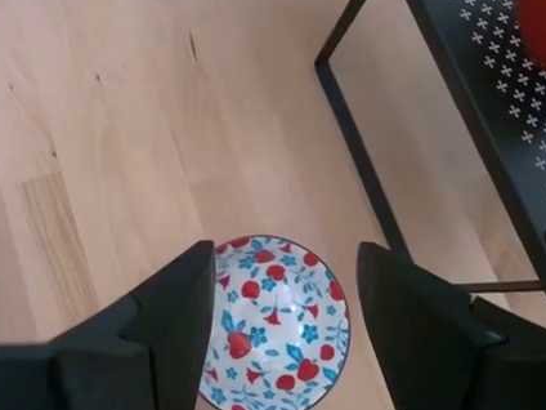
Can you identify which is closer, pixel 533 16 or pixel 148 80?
pixel 533 16

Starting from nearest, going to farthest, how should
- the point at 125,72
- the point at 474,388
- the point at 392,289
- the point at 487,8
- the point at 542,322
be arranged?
the point at 474,388 → the point at 392,289 → the point at 487,8 → the point at 125,72 → the point at 542,322

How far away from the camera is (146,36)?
0.36 m

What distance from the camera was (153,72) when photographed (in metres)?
0.36

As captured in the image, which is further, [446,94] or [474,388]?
[446,94]

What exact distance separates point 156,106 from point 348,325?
236mm

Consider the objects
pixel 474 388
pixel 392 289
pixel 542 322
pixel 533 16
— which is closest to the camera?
pixel 474 388

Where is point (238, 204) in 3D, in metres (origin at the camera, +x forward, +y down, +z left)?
(0.352, -0.001, 0.030)

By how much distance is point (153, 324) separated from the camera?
6.2 cm

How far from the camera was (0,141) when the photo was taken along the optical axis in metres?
0.32

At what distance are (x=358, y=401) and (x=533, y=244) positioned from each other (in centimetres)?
19.1

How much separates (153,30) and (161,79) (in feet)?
0.16

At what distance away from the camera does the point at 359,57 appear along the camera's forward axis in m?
0.41

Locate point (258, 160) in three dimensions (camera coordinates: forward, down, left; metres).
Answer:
(0.364, -0.039, 0.014)

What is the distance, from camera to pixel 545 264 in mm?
227

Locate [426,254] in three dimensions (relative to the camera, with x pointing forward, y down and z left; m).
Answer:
(0.379, 0.044, -0.136)

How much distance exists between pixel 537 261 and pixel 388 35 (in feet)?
0.91

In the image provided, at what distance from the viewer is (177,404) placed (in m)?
0.07

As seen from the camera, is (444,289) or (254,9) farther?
(254,9)

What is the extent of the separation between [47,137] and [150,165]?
0.09 metres

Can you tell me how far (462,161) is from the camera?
406 millimetres

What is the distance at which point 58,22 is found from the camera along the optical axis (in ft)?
1.15
